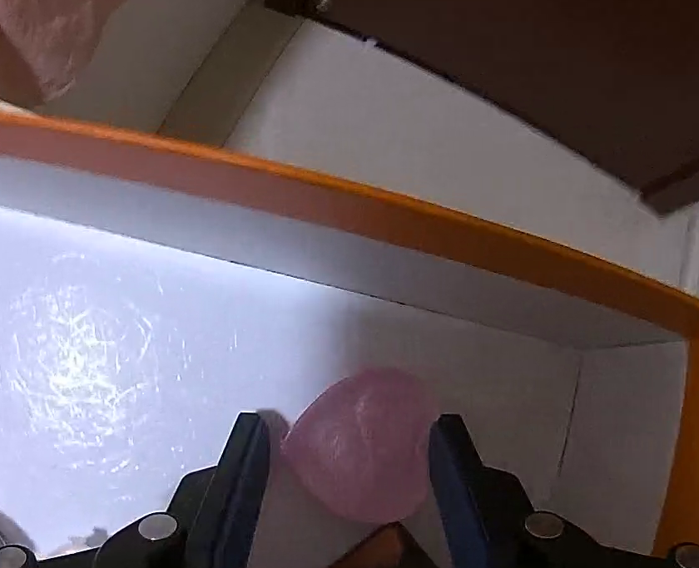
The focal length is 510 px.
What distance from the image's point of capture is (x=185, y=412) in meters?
0.128

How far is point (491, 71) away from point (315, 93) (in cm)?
27.6

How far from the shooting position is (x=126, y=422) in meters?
0.125

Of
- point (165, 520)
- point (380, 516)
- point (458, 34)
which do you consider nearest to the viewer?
point (165, 520)

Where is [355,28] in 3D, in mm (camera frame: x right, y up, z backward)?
(11, 421, -775)

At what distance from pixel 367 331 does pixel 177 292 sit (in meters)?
0.052

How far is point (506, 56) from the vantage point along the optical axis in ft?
2.245

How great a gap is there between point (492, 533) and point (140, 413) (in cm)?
9.5

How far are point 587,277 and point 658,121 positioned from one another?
728mm

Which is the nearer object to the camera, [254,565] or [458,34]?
[254,565]

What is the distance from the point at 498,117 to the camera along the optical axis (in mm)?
805

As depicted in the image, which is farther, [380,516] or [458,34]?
[458,34]

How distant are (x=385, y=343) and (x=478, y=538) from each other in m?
0.068

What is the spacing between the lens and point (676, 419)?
95mm

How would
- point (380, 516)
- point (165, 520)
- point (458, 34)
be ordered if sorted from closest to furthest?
point (165, 520) → point (380, 516) → point (458, 34)

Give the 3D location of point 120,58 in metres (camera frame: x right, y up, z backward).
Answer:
(-0.250, 0.249, -0.487)

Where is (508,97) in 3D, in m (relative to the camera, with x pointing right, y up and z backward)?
(0.258, 0.304, -0.774)

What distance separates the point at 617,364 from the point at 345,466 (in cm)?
7.7

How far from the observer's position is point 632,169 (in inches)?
30.17

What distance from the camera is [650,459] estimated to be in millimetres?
100

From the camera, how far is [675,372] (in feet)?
0.329

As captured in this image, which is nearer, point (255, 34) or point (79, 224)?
point (79, 224)

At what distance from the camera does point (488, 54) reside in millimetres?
698
